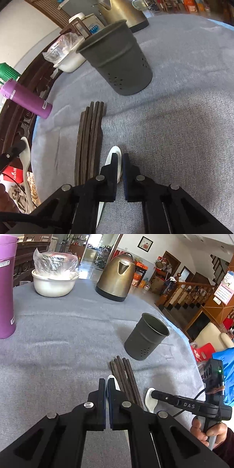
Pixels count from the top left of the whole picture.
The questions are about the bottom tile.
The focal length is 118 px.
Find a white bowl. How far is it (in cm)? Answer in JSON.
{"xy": [55, 284], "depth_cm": 30.9}
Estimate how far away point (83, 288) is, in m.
0.484
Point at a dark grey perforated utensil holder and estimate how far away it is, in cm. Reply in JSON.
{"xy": [145, 338], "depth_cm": 25.1}
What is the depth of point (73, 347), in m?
0.254
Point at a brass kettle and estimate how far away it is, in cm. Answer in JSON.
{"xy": [116, 277], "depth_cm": 41.7}
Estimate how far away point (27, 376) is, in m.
0.173
